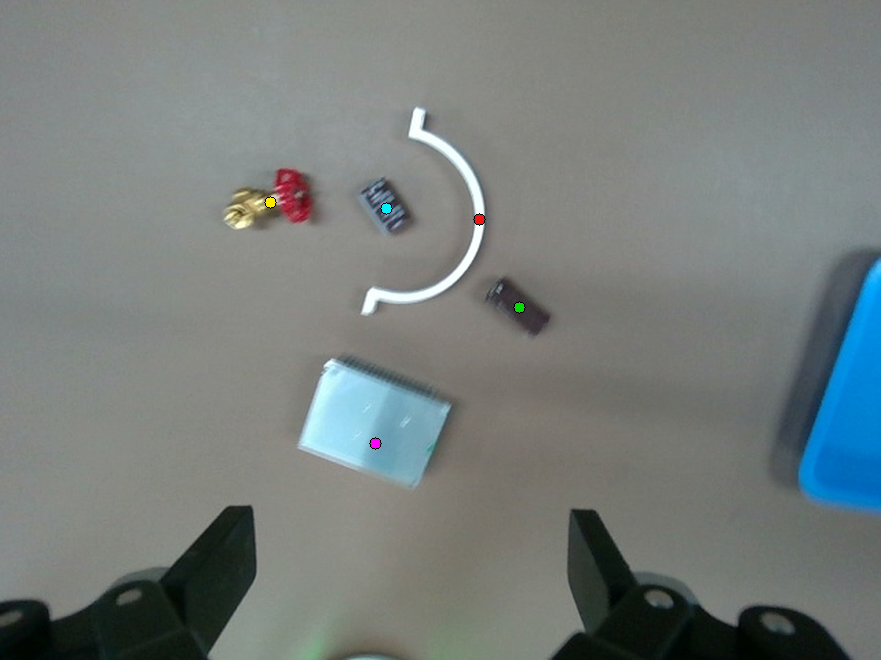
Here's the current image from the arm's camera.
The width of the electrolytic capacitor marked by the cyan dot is 35 mm.
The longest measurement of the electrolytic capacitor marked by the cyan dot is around 53 mm.
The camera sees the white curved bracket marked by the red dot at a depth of 510 mm.
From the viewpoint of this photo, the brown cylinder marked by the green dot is 529 mm away.
